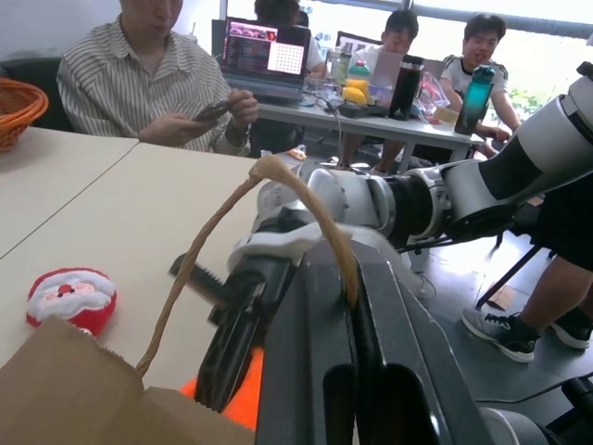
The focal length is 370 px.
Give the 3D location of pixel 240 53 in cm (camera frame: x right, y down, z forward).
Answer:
(-19.6, -56.8, 119.9)

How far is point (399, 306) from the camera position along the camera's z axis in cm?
6.6

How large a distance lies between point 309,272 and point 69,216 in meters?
0.499

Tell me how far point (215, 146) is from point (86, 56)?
1.190 ft

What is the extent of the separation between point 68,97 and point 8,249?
61.9cm

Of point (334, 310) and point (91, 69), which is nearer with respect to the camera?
point (334, 310)

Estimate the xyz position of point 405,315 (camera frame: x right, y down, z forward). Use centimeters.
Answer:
(1.9, 1.6, 6.5)

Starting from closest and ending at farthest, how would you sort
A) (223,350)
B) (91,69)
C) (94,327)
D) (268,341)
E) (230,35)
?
(268,341) < (223,350) < (94,327) < (91,69) < (230,35)

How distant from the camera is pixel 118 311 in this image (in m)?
0.343

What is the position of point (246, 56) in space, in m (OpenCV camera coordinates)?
(-0.178, -0.560, 1.202)

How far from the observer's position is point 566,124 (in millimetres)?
273

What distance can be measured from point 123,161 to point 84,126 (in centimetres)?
30.0

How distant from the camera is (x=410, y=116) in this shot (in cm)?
123.6

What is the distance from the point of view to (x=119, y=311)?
344 millimetres

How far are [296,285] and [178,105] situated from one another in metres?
0.966

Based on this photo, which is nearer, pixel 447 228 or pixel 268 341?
pixel 268 341

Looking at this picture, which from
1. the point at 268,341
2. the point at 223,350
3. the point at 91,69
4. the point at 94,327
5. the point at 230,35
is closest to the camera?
the point at 268,341

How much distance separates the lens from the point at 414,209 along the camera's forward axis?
336 millimetres

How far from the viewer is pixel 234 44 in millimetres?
1188

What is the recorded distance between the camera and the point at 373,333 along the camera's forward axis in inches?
2.42

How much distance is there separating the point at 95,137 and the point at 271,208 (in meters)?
0.687

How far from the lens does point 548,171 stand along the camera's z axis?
0.293 m

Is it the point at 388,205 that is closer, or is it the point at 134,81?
the point at 388,205
